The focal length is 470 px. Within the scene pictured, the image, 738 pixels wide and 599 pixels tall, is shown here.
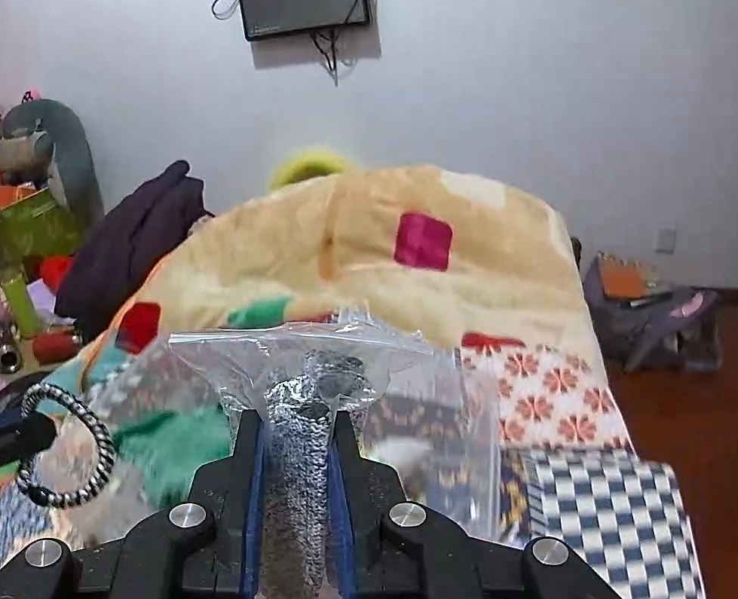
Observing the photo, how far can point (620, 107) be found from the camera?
49.87 inches

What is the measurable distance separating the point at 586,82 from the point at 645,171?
362 mm

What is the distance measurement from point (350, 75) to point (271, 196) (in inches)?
29.88

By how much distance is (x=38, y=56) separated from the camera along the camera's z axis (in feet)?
4.40

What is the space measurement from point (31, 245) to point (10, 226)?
0.11m

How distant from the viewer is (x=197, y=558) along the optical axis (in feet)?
0.21

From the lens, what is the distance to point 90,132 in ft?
4.94

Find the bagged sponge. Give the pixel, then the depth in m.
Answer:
(302,461), 0.116 m

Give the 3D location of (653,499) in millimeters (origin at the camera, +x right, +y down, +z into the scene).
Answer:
(221, 143, 278)

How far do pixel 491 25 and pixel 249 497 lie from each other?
58.38 inches

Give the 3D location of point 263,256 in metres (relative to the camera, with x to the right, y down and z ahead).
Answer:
(-0.169, -0.070, 0.736)

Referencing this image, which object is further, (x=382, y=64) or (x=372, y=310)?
(x=382, y=64)

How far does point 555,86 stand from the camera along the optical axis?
1275 mm

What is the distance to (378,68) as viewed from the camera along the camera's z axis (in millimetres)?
1327

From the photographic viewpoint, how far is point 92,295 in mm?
776

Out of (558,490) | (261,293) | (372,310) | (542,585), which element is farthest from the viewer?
(261,293)

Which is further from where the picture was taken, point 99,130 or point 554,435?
point 99,130

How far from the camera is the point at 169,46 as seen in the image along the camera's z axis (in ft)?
4.37
